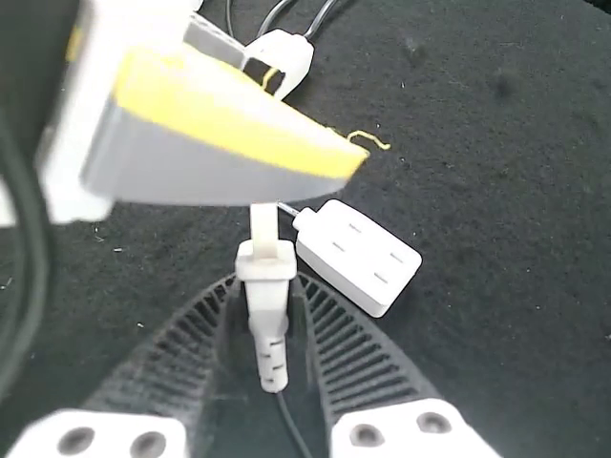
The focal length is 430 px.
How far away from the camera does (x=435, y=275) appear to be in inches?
7.85

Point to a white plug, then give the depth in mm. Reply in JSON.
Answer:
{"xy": [263, 329], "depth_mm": 120}

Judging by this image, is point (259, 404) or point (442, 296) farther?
point (442, 296)

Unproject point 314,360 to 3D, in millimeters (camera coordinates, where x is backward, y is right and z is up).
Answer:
(-94, 3, -30)

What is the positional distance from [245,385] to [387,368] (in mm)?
91

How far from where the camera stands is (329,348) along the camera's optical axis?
3.79 inches

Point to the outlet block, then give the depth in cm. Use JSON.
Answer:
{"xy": [358, 252], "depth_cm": 17.9}

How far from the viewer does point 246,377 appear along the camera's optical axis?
0.166m

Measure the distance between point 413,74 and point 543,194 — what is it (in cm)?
10.2

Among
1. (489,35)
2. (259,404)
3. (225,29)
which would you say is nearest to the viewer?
(259,404)

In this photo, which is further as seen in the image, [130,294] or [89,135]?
[130,294]

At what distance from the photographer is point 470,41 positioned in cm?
28.9

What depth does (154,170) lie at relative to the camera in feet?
0.209

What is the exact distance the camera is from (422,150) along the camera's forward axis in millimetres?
236

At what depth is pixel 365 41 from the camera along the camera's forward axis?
0.278m

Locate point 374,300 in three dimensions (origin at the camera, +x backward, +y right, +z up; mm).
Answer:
(-171, 29, -31)

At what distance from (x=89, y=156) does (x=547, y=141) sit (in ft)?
0.844

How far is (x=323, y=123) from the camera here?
9.32 inches

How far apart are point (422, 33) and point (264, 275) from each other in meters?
0.241
